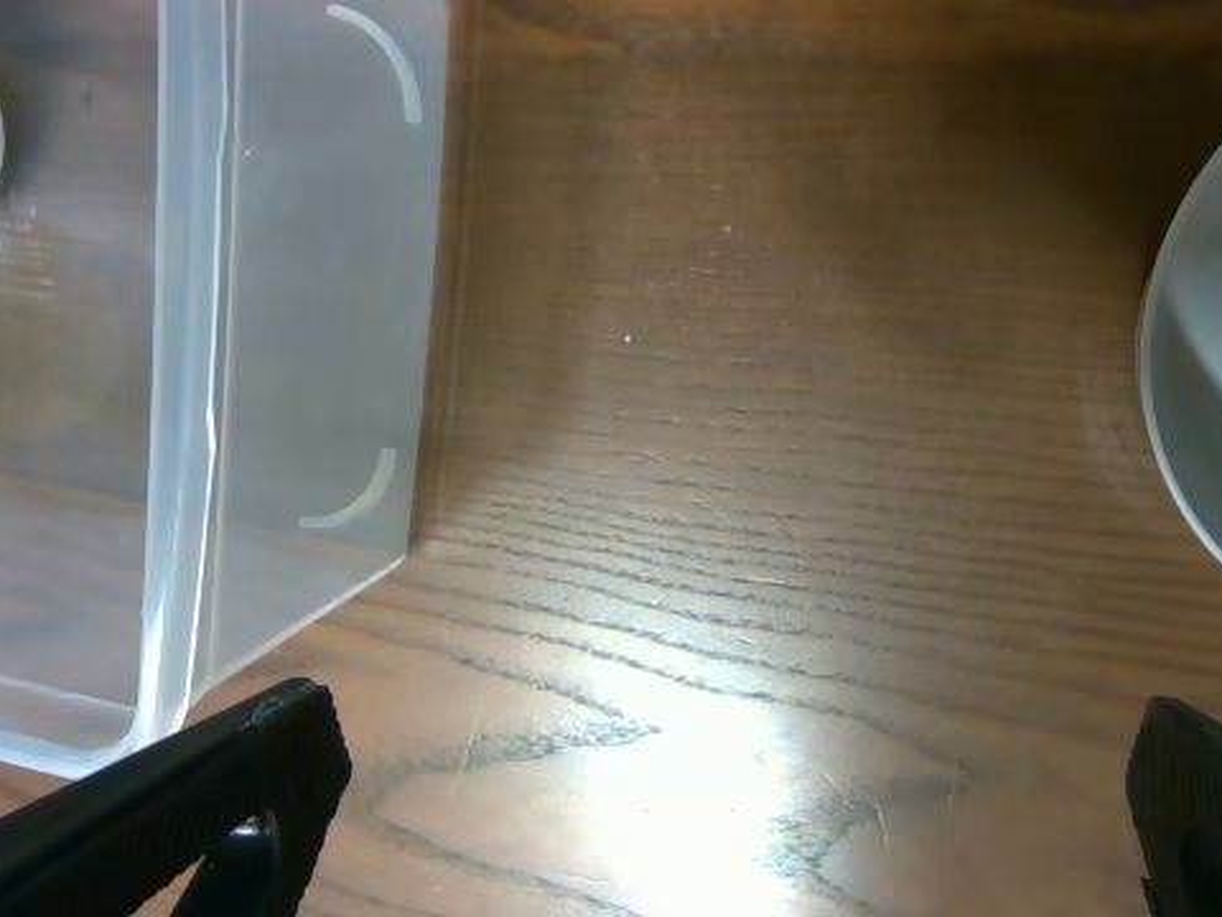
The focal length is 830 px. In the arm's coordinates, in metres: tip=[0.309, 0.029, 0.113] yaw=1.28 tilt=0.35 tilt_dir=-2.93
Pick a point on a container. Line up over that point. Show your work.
Container: pixel (174, 301)
Spot straight below the gripper: (807, 528)
Error right in the image ~ -0.160 m
Error up in the image ~ 0.057 m
Image right, in the arm's axes = (cos(yaw), sin(yaw)) = (cos(1.28), sin(1.28)) = (0.287, 0.958)
Image up, in the arm's axes = (-sin(yaw), cos(yaw)) = (-0.958, 0.287)
Move = error right * image right + error up * image up = -0.160 * (0.287, 0.958) + 0.057 * (-0.958, 0.287) = (-0.101, -0.137) m
Target = tip + move = (0.309, 0.029) + (-0.101, -0.137) = (0.208, -0.108) m
Distance to move = sqrt((-0.101)**2 + (-0.137)**2) = 0.170 m
Lined up before moving (within 0.02 m)? 0.170 >= 0.02, so no
